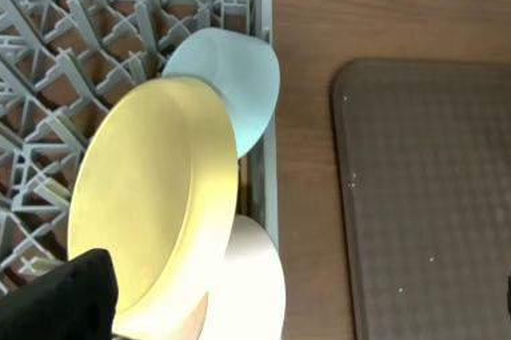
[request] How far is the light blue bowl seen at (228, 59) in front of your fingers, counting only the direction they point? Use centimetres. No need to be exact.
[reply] about 25 centimeters
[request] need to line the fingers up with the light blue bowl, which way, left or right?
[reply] left
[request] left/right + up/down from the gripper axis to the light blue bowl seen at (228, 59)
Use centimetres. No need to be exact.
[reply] left: 7 centimeters / down: 3 centimeters
